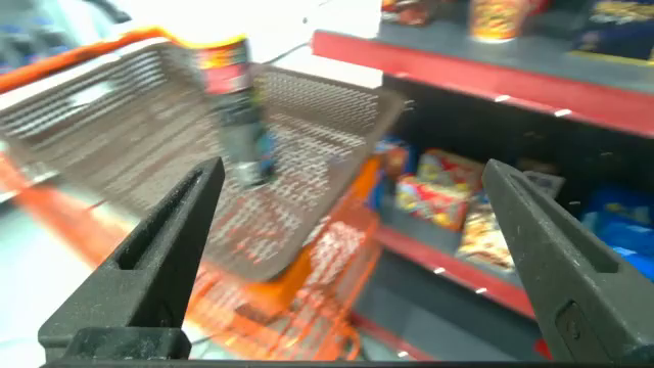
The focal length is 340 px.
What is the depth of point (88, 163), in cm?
52.8
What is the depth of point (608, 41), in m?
0.44
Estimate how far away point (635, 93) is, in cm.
39.0
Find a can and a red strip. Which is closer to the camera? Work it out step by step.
Can: at (223, 56), depth ≈ 33.2 cm
Red strip: at (611, 107), depth ≈ 40.1 cm
Depths: 33.2 < 40.1
Closer: can
